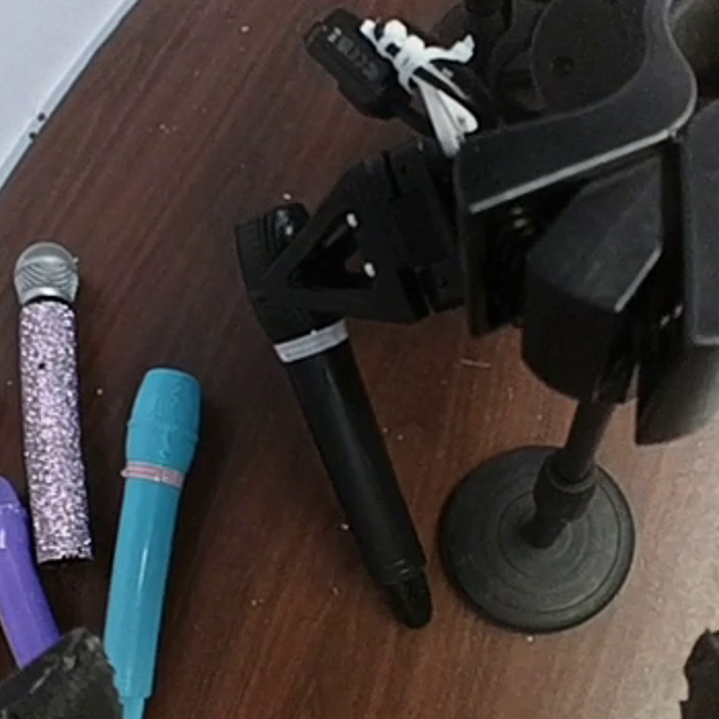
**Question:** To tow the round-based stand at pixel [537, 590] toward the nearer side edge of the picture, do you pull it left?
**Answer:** no

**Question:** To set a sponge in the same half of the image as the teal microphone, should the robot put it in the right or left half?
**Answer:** left

